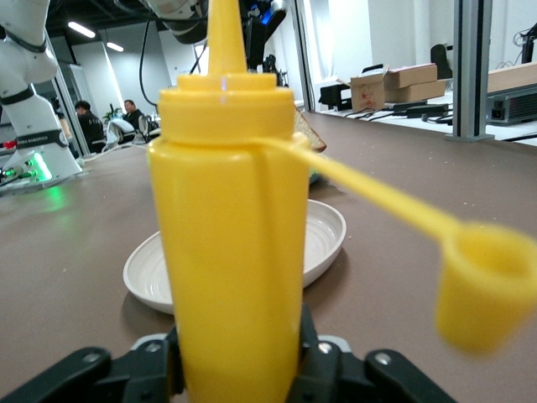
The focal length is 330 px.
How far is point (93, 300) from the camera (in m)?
0.28
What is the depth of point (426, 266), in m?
0.24
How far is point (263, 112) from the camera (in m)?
0.07
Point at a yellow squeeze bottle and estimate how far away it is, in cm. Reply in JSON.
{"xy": [232, 193], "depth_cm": 7.7}
